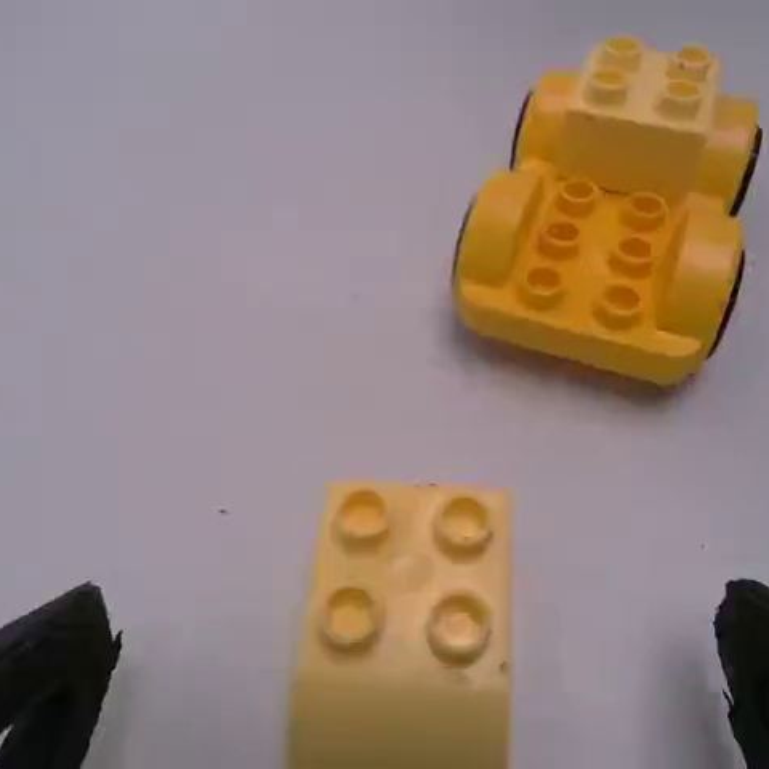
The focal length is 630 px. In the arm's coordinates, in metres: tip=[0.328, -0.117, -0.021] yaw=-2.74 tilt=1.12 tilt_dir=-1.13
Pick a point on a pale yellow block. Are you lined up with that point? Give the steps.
Pale yellow block: at (640, 120)
Going straight down, the gripper lands at: (417, 617)
Error right in the image: about 0.053 m
Error up in the image: about 0.101 m
Image right, in the arm's axes = (cos(yaw), sin(yaw)) = (cos(-2.74), sin(-2.74)) = (-0.920, -0.391)
Image up, in the arm's axes = (-sin(yaw), cos(yaw)) = (0.391, -0.920)
Move = error right * image right + error up * image up = 0.053 * (-0.920, -0.391) + 0.101 * (0.391, -0.920) = (-0.009, -0.114) m
Goal = tip + move = (0.328, -0.117) + (-0.009, -0.114) = (0.319, -0.231) m
Length of the move = sqrt((-0.009)^2 + (-0.114)^2) = 0.114 m
Lined up (within 0.02 m)? 0.114 >= 0.02, so no
